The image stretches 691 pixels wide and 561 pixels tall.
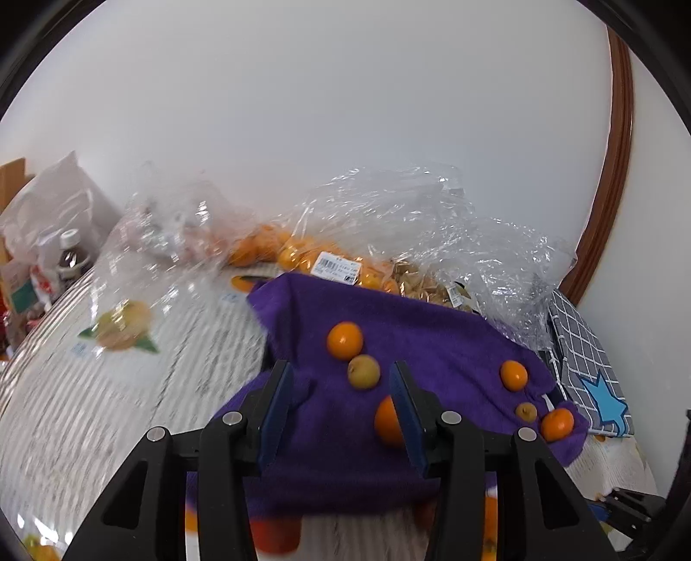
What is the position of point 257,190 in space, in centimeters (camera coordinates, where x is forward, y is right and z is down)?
(38.3, -13.3, -17.3)

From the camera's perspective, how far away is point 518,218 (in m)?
0.450

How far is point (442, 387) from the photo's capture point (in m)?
0.236

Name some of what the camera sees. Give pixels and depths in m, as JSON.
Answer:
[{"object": "purple towel", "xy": [431, 340], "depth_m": 0.298}]

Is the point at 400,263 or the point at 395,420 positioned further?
the point at 400,263

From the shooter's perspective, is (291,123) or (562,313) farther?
(562,313)

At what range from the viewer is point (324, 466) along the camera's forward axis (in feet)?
0.472

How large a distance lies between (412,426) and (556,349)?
0.399 m

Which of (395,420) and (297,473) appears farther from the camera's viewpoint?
(395,420)

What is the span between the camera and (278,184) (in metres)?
0.383

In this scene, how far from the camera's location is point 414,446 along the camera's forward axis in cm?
7.5

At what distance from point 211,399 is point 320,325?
12.9cm

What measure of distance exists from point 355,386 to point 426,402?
12.0 centimetres

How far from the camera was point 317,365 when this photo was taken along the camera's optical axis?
219mm

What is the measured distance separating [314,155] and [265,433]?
395 mm

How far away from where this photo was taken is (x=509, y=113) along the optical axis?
13.07 inches

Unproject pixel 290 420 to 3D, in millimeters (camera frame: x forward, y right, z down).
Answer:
(167, -35, 83)

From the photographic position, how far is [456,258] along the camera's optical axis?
36.1 centimetres
